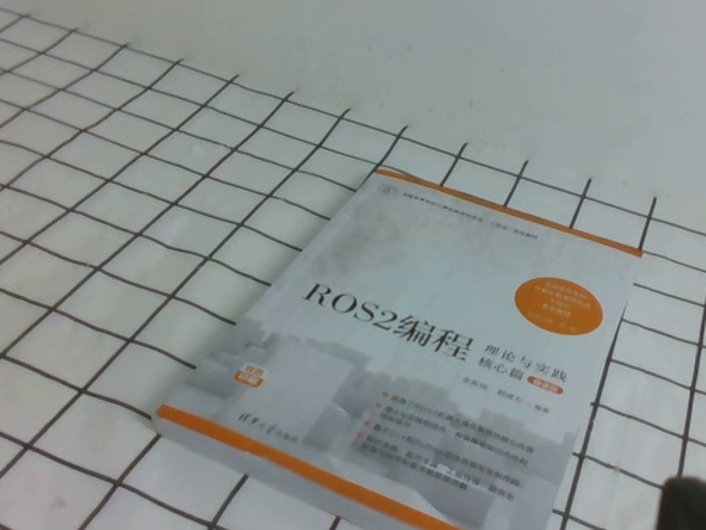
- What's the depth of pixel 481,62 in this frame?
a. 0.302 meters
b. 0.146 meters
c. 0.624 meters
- c
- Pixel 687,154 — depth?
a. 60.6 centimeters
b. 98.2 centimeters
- a
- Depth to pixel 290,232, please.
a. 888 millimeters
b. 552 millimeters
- b
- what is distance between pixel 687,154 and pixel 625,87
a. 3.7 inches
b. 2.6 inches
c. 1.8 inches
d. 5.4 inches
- b
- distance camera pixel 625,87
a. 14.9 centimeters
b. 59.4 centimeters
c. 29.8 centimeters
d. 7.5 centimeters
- b
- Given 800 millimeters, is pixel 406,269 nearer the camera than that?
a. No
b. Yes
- b
